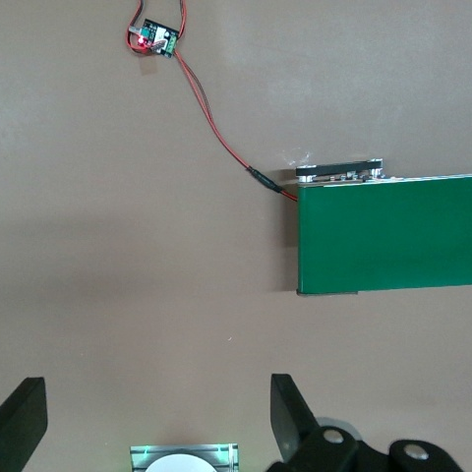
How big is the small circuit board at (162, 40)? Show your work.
Real size ≈ 4.8 cm
Edge pixels: (141, 32), (175, 45)
Apparent size = sqrt((175 - 141)^2 + (45 - 32)^2) = 36 px
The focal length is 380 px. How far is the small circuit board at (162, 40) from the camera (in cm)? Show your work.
Depth = focal length * real size / apparent size = 380 * 4.8 / 36 = 50.7 cm
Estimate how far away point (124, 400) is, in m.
0.664
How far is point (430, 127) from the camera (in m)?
0.533
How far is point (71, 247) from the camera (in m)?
0.596
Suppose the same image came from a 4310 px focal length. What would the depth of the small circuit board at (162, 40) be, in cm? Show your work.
Depth = focal length * real size / apparent size = 4310 * 4.8 / 36 = 574.7 cm
